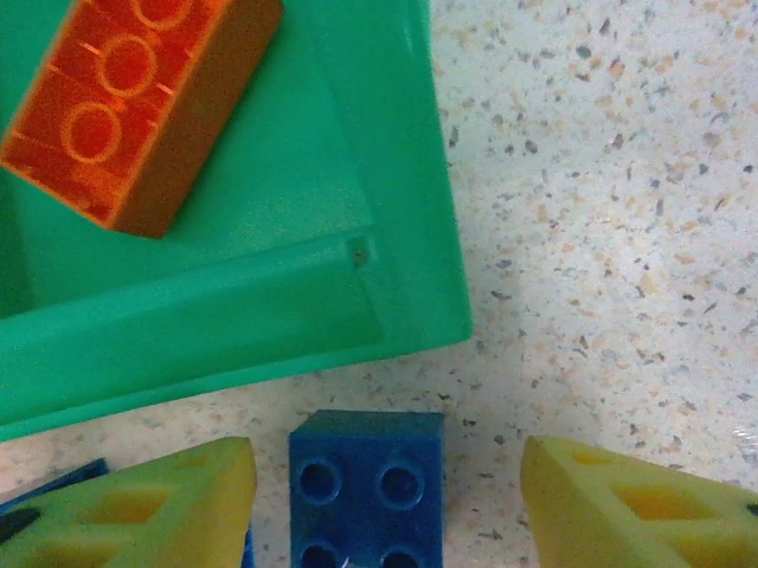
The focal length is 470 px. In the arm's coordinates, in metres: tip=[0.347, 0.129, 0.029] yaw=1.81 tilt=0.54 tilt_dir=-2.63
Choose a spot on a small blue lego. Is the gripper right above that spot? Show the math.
Small blue lego: pixel (367, 485)
Going straight down, the gripper lands at: (387, 460)
Error right in the image ≈ -0.004 m
Error up in the image ≈ -0.004 m
Image right, in the arm's axes = (cos(yaw), sin(yaw)) = (cos(1.81), sin(1.81)) = (-0.237, 0.972)
Image up, in the arm's axes = (-sin(yaw), cos(yaw)) = (-0.972, -0.237)
Move = error right · image right + error up · image up = -0.004 · (-0.237, 0.972) + (-0.004) · (-0.972, -0.237) = (0.005, -0.003) m
New position = tip + move = (0.347, 0.129) + (0.005, -0.003) = (0.352, 0.126) m
Distance to move = √(0.005² + (-0.003)²) = 0.006 m
Lined up (within 0.02 m)? 0.006 < 0.02, so yes
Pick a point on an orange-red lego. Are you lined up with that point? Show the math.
Orange-red lego: pixel (130, 107)
Going straight down, the gripper lands at: (387, 460)
Error right in the image ≈ -0.055 m
Error up in the image ≈ 0.074 m
Image right, in the arm's axes = (cos(yaw), sin(yaw)) = (cos(1.81), sin(1.81)) = (-0.237, 0.972)
Image up, in the arm's axes = (-sin(yaw), cos(yaw)) = (-0.972, -0.237)
Move = error right · image right + error up · image up = -0.055 · (-0.237, 0.972) + 0.074 · (-0.972, -0.237) = (-0.059, -0.071) m
New position = tip + move = (0.347, 0.129) + (-0.059, -0.071) = (0.288, 0.058) m
Distance to move = √((-0.059)² + (-0.071)²) = 0.092 m
Lined up (within 0.02 m)? 0.092 ≥ 0.02, so no
